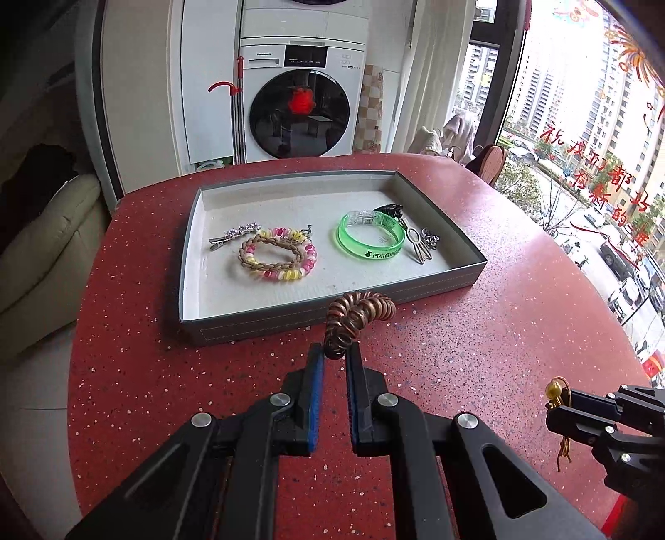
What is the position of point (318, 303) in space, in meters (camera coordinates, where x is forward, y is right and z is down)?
(0.187, -0.012, 0.014)

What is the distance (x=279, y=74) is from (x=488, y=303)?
1.194 metres

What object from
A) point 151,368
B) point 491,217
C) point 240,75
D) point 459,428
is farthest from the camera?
point 240,75

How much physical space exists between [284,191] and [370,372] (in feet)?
0.965

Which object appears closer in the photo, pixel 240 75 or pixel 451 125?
pixel 240 75

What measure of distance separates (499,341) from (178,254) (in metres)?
0.356

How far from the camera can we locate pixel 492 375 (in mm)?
189

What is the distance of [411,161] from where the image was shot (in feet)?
1.655

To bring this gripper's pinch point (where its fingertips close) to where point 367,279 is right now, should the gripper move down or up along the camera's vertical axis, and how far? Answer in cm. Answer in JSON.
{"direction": "up", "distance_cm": 4.0}

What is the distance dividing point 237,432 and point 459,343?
0.203m

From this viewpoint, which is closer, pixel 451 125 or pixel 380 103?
pixel 451 125

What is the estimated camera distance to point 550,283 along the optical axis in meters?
0.286

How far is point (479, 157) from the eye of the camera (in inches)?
29.69

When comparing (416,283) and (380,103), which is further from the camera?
(380,103)

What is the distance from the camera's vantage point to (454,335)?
216 millimetres

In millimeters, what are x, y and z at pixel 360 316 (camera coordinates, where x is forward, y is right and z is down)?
(119, 12, 15)

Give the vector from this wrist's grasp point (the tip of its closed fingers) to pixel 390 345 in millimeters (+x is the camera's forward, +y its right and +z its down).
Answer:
(74, 46, 16)

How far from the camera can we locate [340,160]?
46.0 centimetres

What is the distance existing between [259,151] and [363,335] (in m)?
1.196

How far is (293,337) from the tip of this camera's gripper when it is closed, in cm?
7.8

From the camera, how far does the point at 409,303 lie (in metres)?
0.236

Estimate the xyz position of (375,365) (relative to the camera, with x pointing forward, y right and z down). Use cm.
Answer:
(19.1, 3.1, 6.3)

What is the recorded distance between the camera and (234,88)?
682mm

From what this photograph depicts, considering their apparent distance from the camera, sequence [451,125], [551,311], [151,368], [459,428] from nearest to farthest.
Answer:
1. [459,428]
2. [151,368]
3. [551,311]
4. [451,125]

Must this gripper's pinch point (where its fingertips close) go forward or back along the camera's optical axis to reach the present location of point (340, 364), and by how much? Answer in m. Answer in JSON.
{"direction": "forward", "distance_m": 0.059}

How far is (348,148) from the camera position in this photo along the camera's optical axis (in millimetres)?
1267

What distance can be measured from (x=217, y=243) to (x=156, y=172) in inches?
31.74
